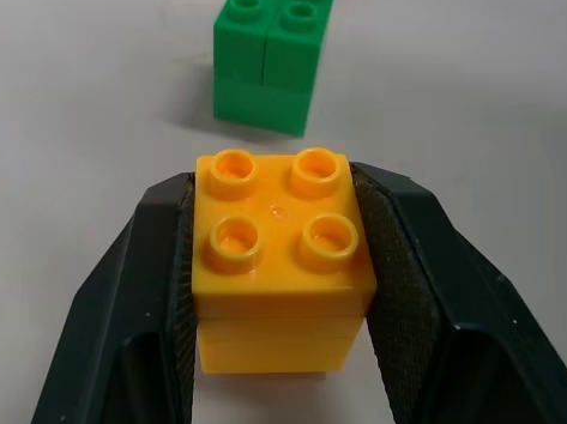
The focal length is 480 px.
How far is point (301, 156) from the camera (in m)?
0.093
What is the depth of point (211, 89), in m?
0.170
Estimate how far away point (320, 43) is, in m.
0.129
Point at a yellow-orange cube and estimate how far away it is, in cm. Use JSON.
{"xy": [281, 254], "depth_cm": 8.2}
